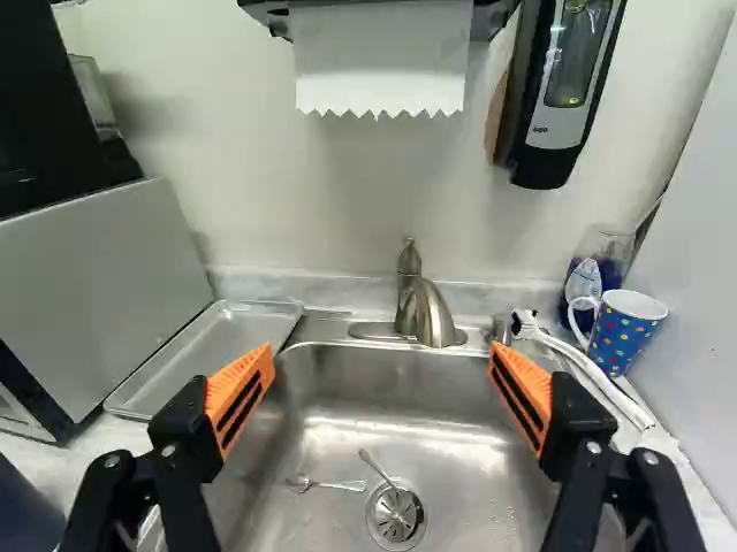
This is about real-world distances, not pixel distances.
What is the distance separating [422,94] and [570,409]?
0.344 meters

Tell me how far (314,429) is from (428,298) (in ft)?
1.501

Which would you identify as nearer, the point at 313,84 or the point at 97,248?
the point at 313,84

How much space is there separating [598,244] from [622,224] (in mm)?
89

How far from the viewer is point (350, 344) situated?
0.589 meters

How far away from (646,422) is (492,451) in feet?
0.931

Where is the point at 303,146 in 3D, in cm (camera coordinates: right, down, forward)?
(-14.9, -27.7, 54.0)

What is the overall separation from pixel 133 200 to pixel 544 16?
26.78 inches

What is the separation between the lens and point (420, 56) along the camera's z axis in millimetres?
304

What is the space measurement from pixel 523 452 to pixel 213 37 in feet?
3.186

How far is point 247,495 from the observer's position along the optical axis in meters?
0.466

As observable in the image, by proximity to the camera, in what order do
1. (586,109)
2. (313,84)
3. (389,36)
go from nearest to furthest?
(389,36) → (313,84) → (586,109)

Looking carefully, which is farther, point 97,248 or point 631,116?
point 631,116

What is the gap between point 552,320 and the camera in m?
0.614

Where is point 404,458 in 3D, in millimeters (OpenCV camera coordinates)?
(55, 366, 583)

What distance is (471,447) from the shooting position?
1.941ft

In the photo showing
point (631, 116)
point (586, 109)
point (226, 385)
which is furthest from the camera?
point (631, 116)

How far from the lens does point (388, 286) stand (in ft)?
2.152

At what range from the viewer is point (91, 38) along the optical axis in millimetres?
472

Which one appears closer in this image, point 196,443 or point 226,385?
point 196,443

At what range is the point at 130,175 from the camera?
48.7cm

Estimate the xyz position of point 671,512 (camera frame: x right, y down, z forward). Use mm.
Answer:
(92, 71, 81)

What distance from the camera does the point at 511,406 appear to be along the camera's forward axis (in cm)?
14.9
